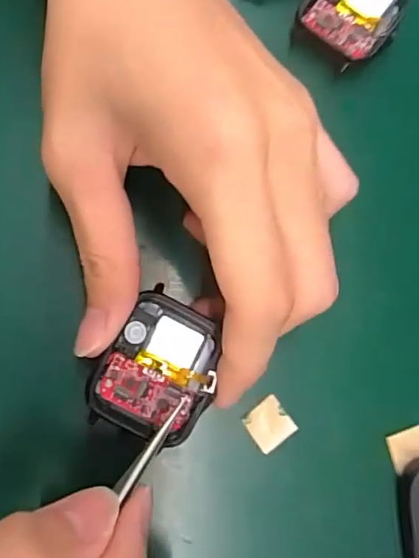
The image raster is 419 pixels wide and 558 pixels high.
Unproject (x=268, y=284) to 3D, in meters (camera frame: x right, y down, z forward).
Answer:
(0.015, 0.001, 0.141)

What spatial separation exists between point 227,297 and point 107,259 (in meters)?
0.041

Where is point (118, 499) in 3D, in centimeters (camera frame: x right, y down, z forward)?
(-2.7, 6.2, 15.2)

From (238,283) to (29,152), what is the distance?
0.340ft

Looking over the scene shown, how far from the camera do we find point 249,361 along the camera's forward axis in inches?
6.09

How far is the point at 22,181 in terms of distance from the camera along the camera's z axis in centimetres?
18.9

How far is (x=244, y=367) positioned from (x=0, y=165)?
0.120 metres

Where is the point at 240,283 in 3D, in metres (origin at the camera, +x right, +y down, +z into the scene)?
(0.008, 0.000, 0.141)

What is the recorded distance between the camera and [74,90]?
5.50 inches

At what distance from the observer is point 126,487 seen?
0.154 meters

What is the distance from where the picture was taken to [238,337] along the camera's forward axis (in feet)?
0.490

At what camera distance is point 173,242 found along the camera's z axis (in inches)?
7.74

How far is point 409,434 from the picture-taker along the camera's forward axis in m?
0.200

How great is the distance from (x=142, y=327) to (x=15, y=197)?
7.5 centimetres

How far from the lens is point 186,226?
19.0cm

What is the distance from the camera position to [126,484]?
0.155 metres

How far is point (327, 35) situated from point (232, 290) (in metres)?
0.129
